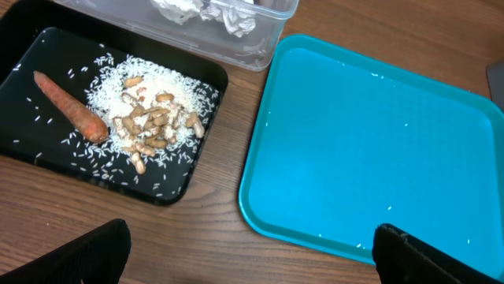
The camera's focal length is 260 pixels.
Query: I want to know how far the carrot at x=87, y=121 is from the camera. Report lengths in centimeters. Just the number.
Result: 28.3
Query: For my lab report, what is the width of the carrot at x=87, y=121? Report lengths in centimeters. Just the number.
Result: 2.1
